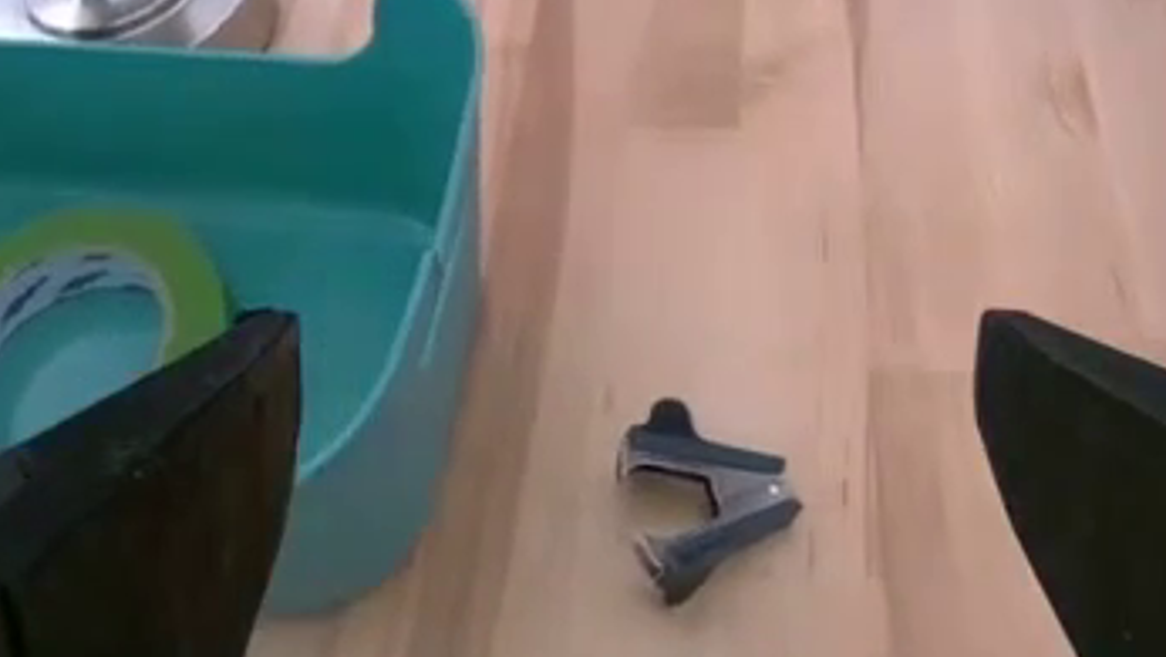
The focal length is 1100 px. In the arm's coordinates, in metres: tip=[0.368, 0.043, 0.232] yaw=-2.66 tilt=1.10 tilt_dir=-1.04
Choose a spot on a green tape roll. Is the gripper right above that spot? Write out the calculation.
Green tape roll: at (75, 254)
Spot straight below the gripper: below the image
Error right in the image ≈ -0.205 m
Error up in the image ≈ 0.192 m
Image right, in the arm's axes = (cos(yaw), sin(yaw)) = (cos(-2.66), sin(-2.66)) = (-0.886, -0.463)
Image up, in the arm's axes = (-sin(yaw), cos(yaw)) = (0.463, -0.886)
Move = error right × image right + error up × image up = -0.205 × (-0.886, -0.463) + 0.192 × (0.463, -0.886) = (0.271, -0.075) m
Goal = tip + move = (0.368, 0.043) + (0.271, -0.075) = (0.639, -0.032) m
Distance to move = √(0.271² + (-0.075)²) = 0.281 m
Lined up (within 0.02 m)? 0.281 ≥ 0.02, so no
